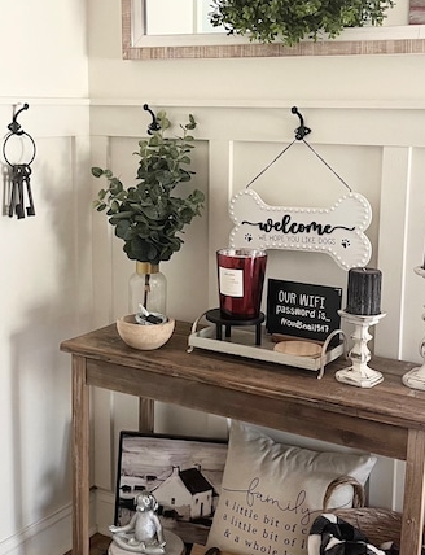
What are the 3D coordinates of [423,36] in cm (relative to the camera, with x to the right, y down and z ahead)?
(49, -56, 203)

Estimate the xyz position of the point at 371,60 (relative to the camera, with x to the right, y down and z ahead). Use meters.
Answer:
(0.38, -0.52, 2.12)

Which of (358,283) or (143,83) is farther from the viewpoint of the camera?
(143,83)

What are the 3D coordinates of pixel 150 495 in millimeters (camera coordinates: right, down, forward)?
(-174, 617, 2506)

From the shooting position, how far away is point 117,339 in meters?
2.34

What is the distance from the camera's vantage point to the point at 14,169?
7.74ft

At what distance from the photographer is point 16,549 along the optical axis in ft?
8.39

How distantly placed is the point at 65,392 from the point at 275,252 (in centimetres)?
82

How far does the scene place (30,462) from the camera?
2.59m

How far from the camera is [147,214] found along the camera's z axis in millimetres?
2247

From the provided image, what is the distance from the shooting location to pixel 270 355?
2073 mm

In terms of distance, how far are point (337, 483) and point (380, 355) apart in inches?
13.1

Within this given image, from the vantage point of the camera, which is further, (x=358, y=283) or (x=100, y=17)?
(x=100, y=17)

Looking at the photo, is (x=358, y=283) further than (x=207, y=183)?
No

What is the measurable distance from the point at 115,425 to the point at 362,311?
1.10m

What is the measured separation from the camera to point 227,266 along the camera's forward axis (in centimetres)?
217

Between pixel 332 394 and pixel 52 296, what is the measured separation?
101 centimetres

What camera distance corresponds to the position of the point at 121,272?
2642mm

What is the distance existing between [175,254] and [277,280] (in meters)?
0.47

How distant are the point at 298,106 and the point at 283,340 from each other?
23.2 inches

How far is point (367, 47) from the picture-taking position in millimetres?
2095
